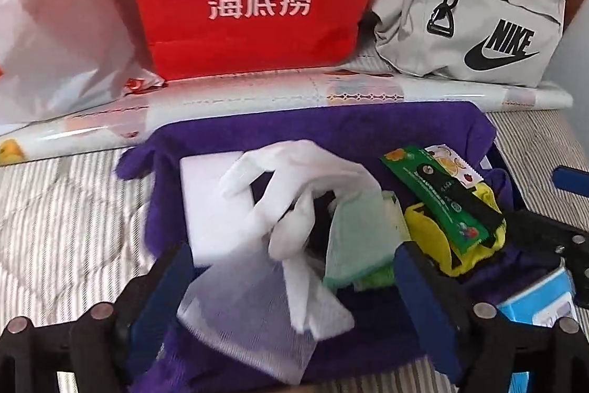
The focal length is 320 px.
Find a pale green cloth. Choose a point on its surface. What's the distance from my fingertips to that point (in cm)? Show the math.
Where the fingertips would meet: at (292, 244), depth: about 13.1 cm
Pale green cloth: at (356, 237), depth: about 20.7 cm
Forward = object depth - fingertip depth = 20.7 - 13.1 = 7.6 cm
Right of the fingertips: about 4.2 cm
Down from the fingertips: about 1.6 cm
Total distance = sqrt(forward^2 + right^2 + down^2) = sqrt(7.6^2 + 4.2^2 + 1.6^2) = 8.8 cm
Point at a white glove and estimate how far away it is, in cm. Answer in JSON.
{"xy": [298, 185], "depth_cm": 18.9}
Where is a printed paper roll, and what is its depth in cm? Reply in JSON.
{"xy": [246, 110], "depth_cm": 27.4}
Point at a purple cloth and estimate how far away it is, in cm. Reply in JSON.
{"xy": [277, 131], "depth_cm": 27.8}
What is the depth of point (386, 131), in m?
0.303
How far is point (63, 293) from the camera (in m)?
0.201
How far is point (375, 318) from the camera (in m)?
0.205
